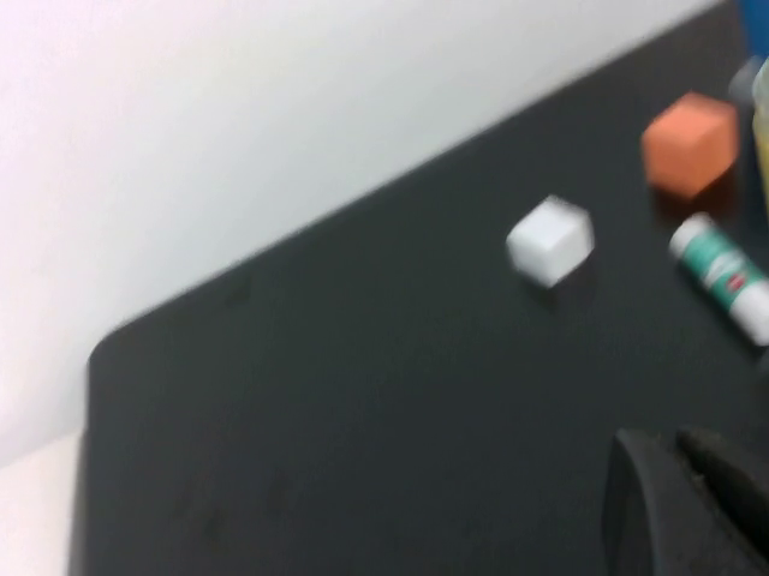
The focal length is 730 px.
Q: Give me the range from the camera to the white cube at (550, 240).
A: 444 mm
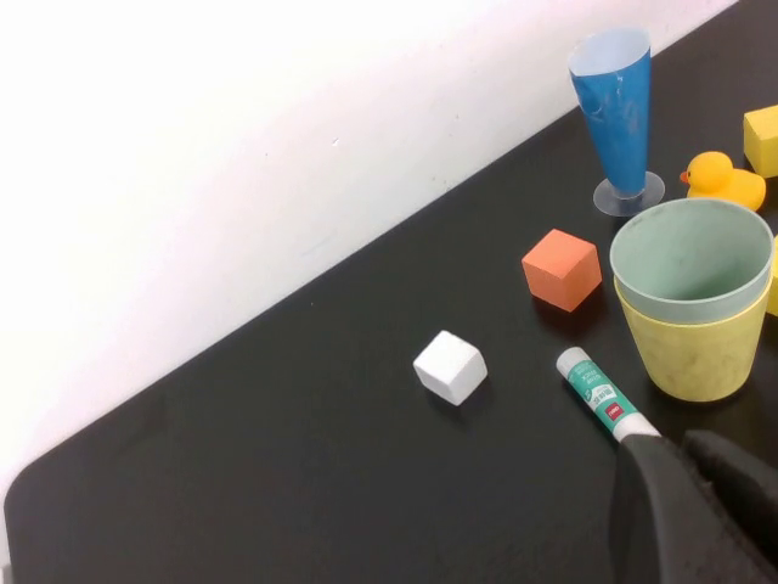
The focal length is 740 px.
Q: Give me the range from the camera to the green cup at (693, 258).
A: 427 mm
